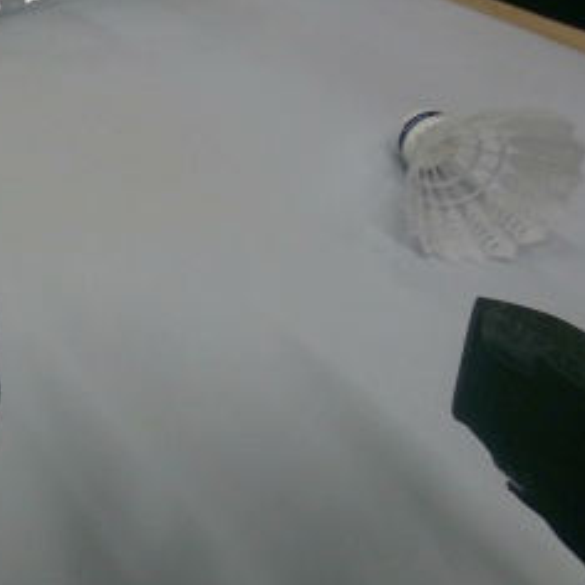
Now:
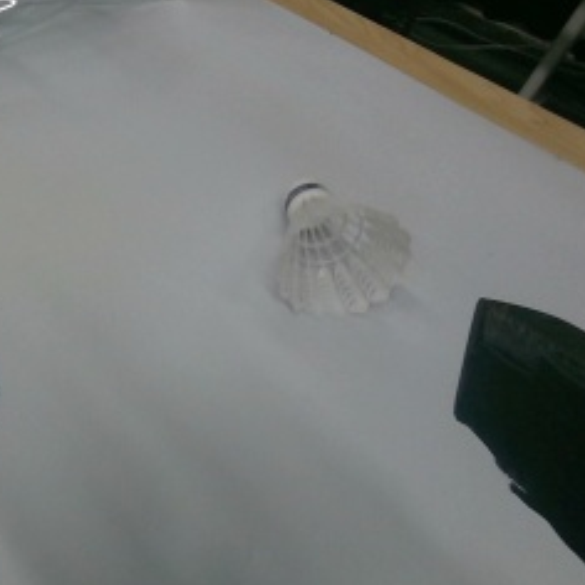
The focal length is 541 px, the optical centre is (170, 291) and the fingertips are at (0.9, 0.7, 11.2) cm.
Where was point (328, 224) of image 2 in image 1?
[454, 159]
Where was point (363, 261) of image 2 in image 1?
[505, 198]
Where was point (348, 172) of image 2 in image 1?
[472, 100]
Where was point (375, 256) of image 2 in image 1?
[523, 189]
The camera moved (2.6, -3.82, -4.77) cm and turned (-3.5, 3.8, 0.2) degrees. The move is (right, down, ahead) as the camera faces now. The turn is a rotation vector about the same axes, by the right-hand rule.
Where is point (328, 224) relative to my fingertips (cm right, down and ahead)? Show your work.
In image 1: (454, 159)
Lens distortion: small
With the camera's turn undone = (454, 159) rotated by (3.5, -3.8, -0.2) degrees = (413, 127)
Parallax in y = 127 - 224 = -97 px
Pixels from centre = 127 - 291 = -164 px
Depth = (focal length * move down - pixels from centre * move ahead) / parallax = (541 * (-3.82) - (-164) * (-4.77)) / (-97) = (-2066.62 - 782.28) / (-97) = -2848.9 / (-97) = 29.4 cm
Right of the camera = (x - centre x) * depth / focal length = (328 - 170) * 29.4 / 541 = 8.6 cm
Down from the camera = (y - centre y) * depth / focal length = (224 - 291) * 29.4 / 541 = -3.6 cm
From the fingertips = (right, down, depth) - fingertips = (8.6, -3.6, 29.4) - (0.9, 0.7, 11.2) = (7.7, -4.3, 18.2) cm
Between the fingers? no
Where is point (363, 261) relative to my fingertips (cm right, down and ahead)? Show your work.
In image 1: (505, 198)
Lens distortion: small
With the camera's turn undone = (505, 198) rotated by (3.5, -3.8, -0.2) degrees = (461, 167)
Parallax in x = 461 - 363 = 98 px
Pixels from centre = 461 - 170 = 291 px
Depth = (focal length * move right - pixels from centre * move ahead) / parallax = (541 * 2.6 - 291 * (-4.77)) / 98 = (1406.6 - (-1388.07)) / 98 = 2794.67 / 98 = 28.5 cm
Right of the camera = (x - centre x) * depth / focal length = (363 - 170) * 28.5 / 541 = 10.2 cm
Down from the camera = (y - centre y) * depth / focal length = (261 - 291) * 28.5 / 541 = -1.6 cm
From the fingertips = (right, down, depth) - fingertips = (10.2, -1.6, 28.5) - (0.9, 0.7, 11.2) = (9.3, -2.3, 17.3) cm
Between the fingers? no
